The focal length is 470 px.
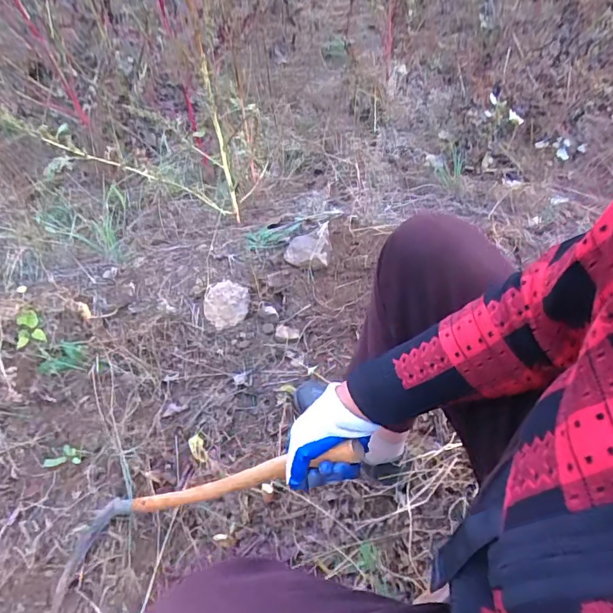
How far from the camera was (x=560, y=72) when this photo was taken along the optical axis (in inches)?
70.81

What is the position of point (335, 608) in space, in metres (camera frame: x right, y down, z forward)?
(0.023, 0.245, 0.381)

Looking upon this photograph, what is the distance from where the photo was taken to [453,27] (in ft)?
7.202

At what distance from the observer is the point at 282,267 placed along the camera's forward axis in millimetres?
1088

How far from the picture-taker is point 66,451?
0.920 metres

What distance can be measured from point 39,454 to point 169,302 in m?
0.395

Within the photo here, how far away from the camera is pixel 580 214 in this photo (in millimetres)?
1316

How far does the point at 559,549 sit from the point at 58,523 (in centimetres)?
85.9

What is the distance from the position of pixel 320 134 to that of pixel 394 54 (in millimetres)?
345

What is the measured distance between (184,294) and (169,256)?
17.1 centimetres

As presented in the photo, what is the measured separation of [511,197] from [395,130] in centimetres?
43.2

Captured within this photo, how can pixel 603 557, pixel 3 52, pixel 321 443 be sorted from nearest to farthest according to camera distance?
pixel 603 557 < pixel 321 443 < pixel 3 52

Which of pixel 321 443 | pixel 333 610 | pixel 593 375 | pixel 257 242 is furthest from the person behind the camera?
pixel 257 242

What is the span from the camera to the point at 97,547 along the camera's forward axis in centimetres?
79.9

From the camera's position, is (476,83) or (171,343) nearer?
(171,343)

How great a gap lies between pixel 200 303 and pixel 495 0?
167.5cm

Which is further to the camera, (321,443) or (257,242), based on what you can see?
(257,242)

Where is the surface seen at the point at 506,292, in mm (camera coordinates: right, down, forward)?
(180, -12, 423)

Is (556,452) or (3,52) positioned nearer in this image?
(556,452)

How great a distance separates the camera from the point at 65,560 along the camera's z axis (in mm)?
792

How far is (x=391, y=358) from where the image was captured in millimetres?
511

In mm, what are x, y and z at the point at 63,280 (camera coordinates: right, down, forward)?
(-601, -65, 1161)

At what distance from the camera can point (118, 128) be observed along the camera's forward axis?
6.424ft
